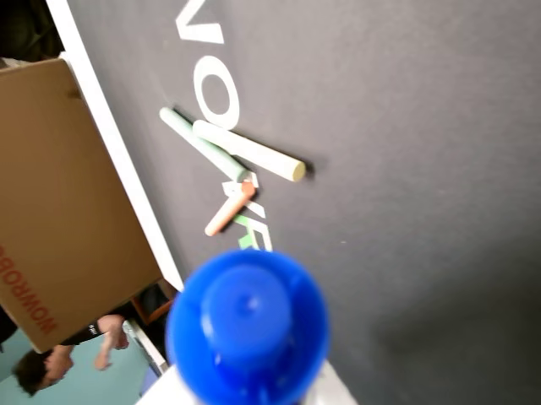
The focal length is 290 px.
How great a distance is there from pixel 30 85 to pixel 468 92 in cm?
49.9

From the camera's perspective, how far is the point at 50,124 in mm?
409

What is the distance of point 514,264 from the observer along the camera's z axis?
90 millimetres

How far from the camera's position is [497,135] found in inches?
3.12

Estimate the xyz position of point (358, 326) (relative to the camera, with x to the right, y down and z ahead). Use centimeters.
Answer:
(4.9, 6.5, 15.9)

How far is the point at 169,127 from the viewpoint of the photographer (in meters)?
0.220

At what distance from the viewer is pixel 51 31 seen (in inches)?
51.97

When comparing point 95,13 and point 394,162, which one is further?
point 95,13

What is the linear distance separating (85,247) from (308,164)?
18.47 inches

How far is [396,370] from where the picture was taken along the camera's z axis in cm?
15.2

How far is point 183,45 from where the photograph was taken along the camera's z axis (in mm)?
162

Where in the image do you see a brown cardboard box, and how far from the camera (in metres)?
(68,193), 0.442 metres

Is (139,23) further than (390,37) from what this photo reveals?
Yes

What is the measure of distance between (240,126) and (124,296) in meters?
0.496

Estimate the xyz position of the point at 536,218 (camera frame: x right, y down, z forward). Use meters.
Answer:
(0.074, 0.003, 0.080)

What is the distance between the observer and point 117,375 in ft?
7.234

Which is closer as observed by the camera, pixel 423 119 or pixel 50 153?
pixel 423 119

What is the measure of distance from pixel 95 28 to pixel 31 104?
234mm
